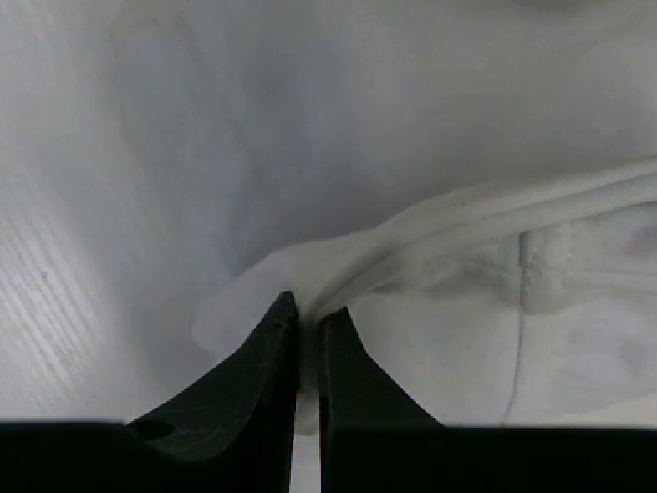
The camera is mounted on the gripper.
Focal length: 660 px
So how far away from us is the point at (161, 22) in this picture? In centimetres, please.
19.6 cm.

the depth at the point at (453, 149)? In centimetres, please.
23.1 cm.

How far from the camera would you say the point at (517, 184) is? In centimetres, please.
22.5 cm.

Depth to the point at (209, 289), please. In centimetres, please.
23.5 cm.

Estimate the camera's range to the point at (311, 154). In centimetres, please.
22.2 cm.

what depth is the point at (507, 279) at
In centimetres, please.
24.0 cm.

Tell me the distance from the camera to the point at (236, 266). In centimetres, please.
23.3 cm.

